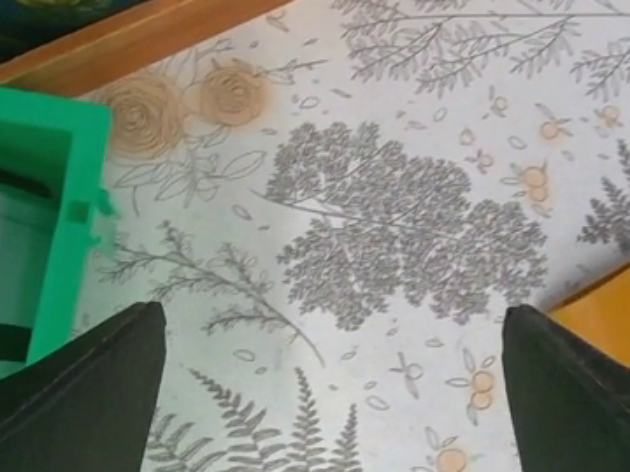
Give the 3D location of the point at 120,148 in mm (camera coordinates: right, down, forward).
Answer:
(-80, -36, 314)

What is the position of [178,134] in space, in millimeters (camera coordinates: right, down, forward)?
(-57, -43, 319)

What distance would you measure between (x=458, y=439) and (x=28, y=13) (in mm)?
236

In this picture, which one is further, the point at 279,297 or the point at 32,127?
the point at 279,297

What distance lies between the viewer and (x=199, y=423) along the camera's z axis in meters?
0.306

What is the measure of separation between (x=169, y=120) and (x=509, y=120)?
15.3 centimetres

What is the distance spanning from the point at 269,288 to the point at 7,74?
0.129m

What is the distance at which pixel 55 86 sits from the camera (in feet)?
0.936

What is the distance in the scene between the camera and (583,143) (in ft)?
1.145

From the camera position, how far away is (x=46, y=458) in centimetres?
9.0

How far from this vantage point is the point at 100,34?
26.4 centimetres

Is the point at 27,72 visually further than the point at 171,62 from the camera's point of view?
No

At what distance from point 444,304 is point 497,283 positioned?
0.087ft

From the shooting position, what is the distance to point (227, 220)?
1.044 feet

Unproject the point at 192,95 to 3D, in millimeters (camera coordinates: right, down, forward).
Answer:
(-52, -60, 322)

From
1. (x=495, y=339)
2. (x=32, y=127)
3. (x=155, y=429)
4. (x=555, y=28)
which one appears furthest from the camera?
(x=555, y=28)

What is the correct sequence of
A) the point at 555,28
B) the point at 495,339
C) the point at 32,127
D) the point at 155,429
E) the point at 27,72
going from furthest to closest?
the point at 555,28 > the point at 495,339 > the point at 155,429 > the point at 27,72 > the point at 32,127

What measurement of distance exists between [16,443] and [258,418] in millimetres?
233

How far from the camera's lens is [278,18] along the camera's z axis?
332mm

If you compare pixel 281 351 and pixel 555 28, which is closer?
pixel 281 351

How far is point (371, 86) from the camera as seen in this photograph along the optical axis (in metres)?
0.335

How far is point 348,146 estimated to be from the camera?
1.083 ft

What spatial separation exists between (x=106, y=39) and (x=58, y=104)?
0.043m
